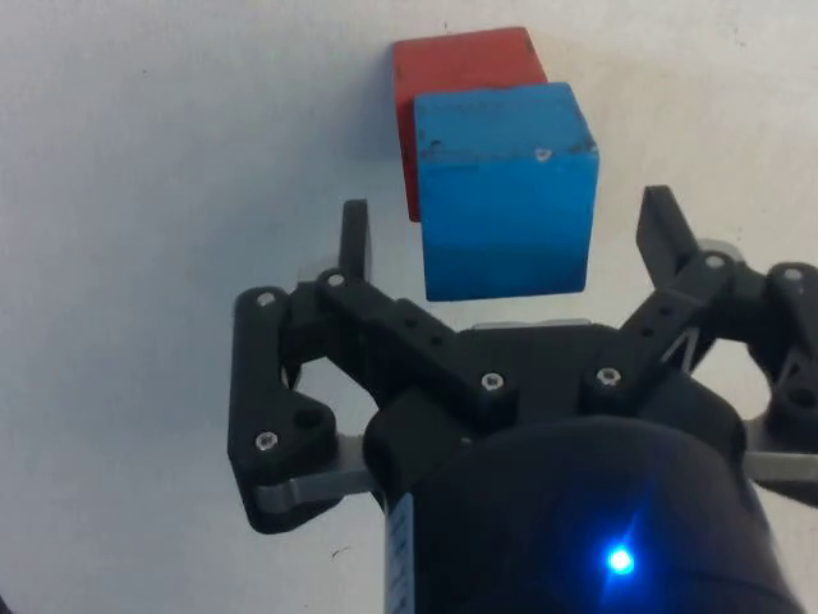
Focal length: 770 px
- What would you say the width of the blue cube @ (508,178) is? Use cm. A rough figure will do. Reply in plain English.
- My estimate is 5 cm.
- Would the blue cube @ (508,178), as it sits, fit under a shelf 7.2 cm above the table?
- no
